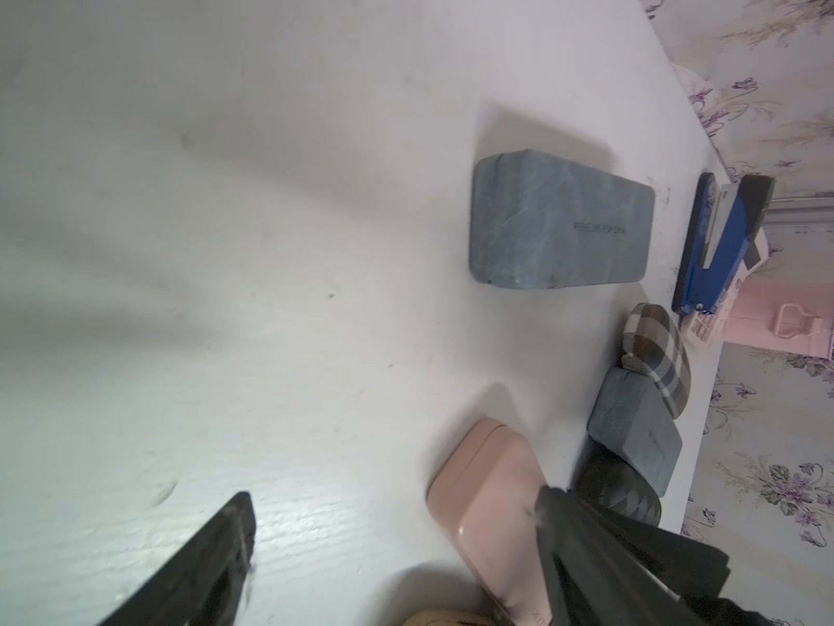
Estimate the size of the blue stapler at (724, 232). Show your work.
Actual size: about 13.9 cm
Endpoints: (707, 313), (735, 184)
Apparent size = sqrt((735 - 707)^2 + (313 - 184)^2) = 132 px
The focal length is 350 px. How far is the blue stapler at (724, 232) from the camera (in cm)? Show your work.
Distance from the camera = focal length * actual size / apparent size = 350 * 13.9 / 132 = 36.9 cm
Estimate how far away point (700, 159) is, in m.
0.403
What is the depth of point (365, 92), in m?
0.154
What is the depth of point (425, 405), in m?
0.198
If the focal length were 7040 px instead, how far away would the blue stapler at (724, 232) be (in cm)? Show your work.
Distance from the camera = focal length * actual size / apparent size = 7040 * 13.9 / 132 = 741.3 cm
